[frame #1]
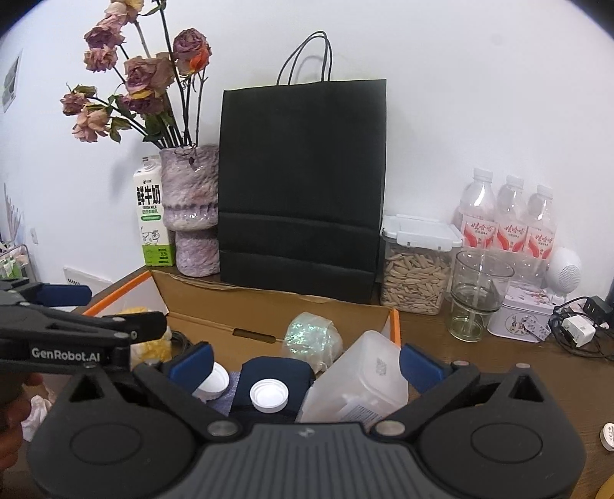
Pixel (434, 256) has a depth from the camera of 0.37 metres.
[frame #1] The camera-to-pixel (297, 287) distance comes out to 0.44 metres.
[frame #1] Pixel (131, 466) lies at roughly 0.04 metres from the camera.
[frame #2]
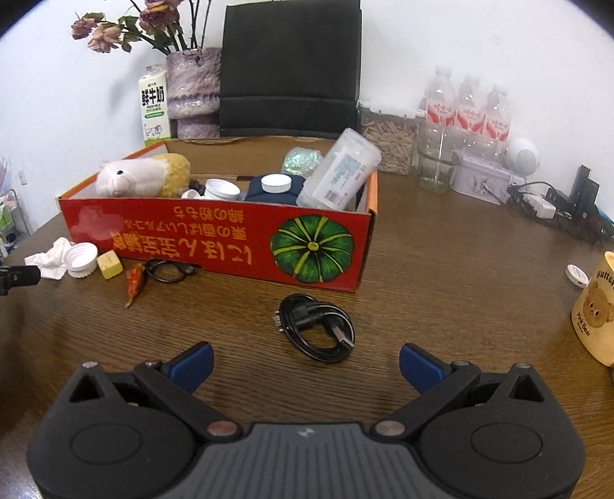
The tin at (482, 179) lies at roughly 0.41 metres from the camera.
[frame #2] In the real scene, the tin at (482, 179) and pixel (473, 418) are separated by 0.48 metres, point to point.
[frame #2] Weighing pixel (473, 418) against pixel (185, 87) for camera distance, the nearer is pixel (473, 418).
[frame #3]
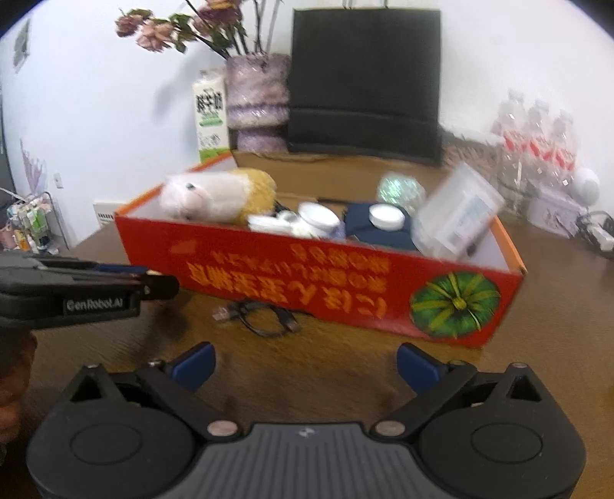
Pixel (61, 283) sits 0.09 metres from the camera.
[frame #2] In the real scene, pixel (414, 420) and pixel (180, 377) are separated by 0.08 metres, point to point.
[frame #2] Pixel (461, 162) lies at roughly 0.40 metres from the camera.
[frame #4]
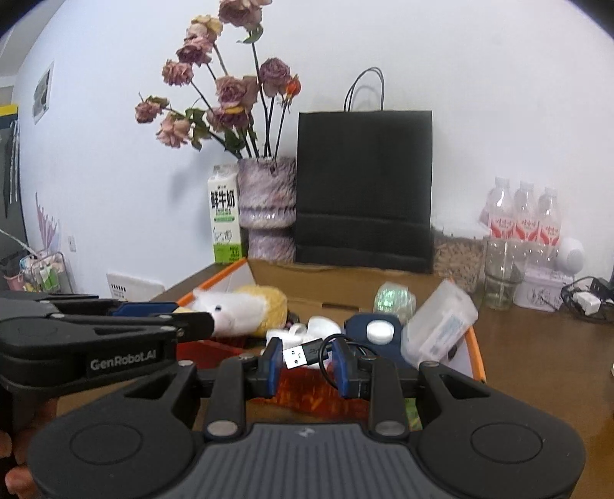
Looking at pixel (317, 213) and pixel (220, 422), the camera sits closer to pixel (220, 422).
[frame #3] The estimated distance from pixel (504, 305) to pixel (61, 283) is 0.24 metres.
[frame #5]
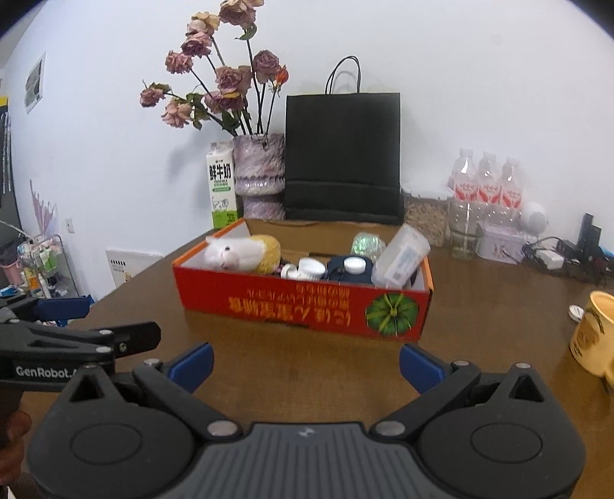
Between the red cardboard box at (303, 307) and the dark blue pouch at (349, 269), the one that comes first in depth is the red cardboard box.
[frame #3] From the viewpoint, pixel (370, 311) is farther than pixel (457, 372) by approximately 0.11 metres.
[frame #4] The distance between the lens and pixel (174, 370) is 0.08 metres.
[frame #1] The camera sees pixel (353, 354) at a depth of 0.19 metres.
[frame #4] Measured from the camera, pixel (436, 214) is 0.56 metres away.
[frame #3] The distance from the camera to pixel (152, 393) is 0.07 metres.
